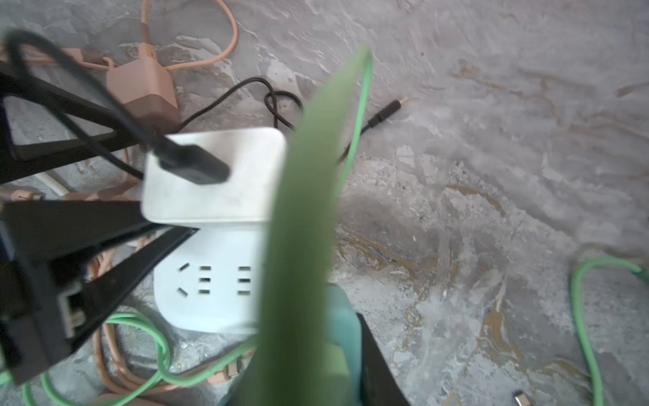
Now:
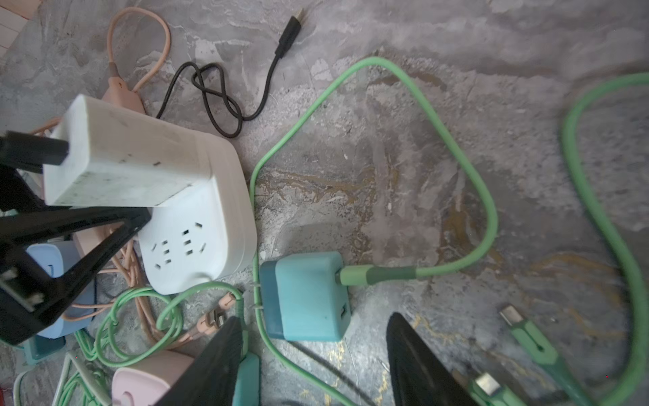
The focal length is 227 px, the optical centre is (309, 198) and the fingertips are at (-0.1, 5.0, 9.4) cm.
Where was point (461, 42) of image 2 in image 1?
[519, 186]
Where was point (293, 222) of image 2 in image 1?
[348, 282]
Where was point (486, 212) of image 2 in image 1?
[516, 317]
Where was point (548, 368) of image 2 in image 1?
out of view
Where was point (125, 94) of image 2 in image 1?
[161, 72]
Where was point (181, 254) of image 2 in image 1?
[229, 291]
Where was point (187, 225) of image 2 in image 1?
[250, 261]
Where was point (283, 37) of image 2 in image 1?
[381, 113]
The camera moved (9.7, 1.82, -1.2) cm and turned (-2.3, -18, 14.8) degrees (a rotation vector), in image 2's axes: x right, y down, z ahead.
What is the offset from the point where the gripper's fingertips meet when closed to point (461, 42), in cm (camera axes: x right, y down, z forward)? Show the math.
Match in image 1: (519, 186)
Lens distortion: small
With the camera's turn undone = (519, 186) rotated by (2.3, 18, -14.8) degrees = (698, 76)
Disparity in x = 698 - 461 = 237 px
Pixels from centre = 698 - 309 = 389 px
Depth = (focal length * move right - pixels from centre * move ahead) / disparity = (227 * 9.7 - 389 * (-1.2)) / 237 = (2201.9 - (-466.8)) / 237 = 2668.7 / 237 = 11.3 cm
Right of the camera ~ 7.6 cm
Down from the camera ~ -7.3 cm
Offset = (right, down, depth) - fingertips = (7.6, -7.3, 11.3) - (-0.1, 5.0, 9.4) = (7.7, -12.3, 1.9) cm
Is that point where the fingertips would close? no
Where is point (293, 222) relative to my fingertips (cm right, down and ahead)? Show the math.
Match in image 1: (348, 282)
Lens distortion: small
With the camera's turn undone = (348, 282) rotated by (2.3, 18, -14.8) degrees = (449, 258)
Disparity in x = 449 - 293 = 156 px
Pixels from centre = 449 - 309 = 140 px
Depth = (focal length * move right - pixels from centre * move ahead) / disparity = (227 * 9.7 - 140 * (-1.2)) / 156 = (2201.9 - (-168)) / 156 = 2369.9 / 156 = 15.2 cm
Right of the camera ~ -1.1 cm
Down from the camera ~ 1.4 cm
Offset = (right, down, depth) - fingertips = (-1.1, 1.4, 15.2) - (-0.1, 5.0, 9.4) = (-1.0, -3.6, 5.8) cm
Is that point where the fingertips would close? no
